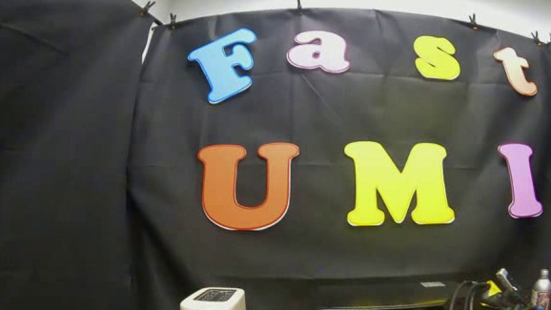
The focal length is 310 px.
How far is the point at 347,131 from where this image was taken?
0.943 metres

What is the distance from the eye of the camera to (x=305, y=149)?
0.932 meters

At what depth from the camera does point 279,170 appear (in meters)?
0.911

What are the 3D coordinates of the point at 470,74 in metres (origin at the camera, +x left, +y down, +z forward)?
(-0.711, -0.391, 0.954)

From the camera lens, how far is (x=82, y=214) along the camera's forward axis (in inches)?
27.18

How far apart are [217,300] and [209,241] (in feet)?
1.011

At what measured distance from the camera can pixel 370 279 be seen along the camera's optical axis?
73.7 centimetres

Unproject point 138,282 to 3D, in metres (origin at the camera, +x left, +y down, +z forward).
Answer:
(0.438, 0.425, 0.803)

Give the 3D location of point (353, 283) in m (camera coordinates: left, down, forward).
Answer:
(-0.212, 0.391, 0.739)

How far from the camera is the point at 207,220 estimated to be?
2.830ft

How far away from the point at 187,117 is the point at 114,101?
0.832 ft

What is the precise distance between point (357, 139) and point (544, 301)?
2.527ft

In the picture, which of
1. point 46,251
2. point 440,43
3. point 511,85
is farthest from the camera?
point 440,43

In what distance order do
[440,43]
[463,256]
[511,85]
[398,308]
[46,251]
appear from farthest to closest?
[440,43]
[511,85]
[463,256]
[46,251]
[398,308]

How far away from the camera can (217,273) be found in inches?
31.72

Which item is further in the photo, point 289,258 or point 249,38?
point 249,38

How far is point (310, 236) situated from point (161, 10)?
1259mm

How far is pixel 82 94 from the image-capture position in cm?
75.3

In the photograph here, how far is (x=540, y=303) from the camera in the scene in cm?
45.4

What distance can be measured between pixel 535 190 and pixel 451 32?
773 millimetres

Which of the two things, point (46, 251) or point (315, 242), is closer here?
point (46, 251)

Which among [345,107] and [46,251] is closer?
[46,251]

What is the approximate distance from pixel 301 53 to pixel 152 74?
21.14 inches
